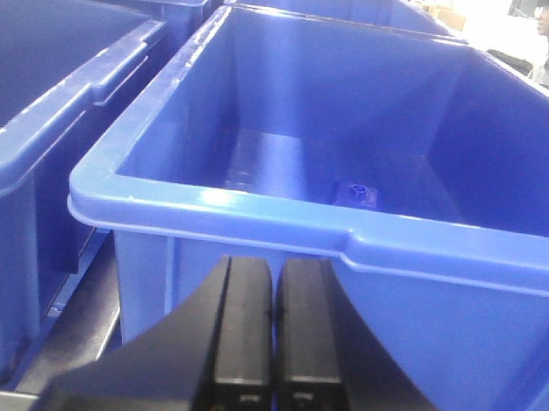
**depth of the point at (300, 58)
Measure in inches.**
around 23.0 in

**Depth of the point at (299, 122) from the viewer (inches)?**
around 24.8 in

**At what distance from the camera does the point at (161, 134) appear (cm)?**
around 25.0 cm

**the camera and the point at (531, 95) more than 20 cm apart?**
yep

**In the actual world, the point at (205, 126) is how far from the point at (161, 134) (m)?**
around 0.166 m

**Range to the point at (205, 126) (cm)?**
around 41.3 cm

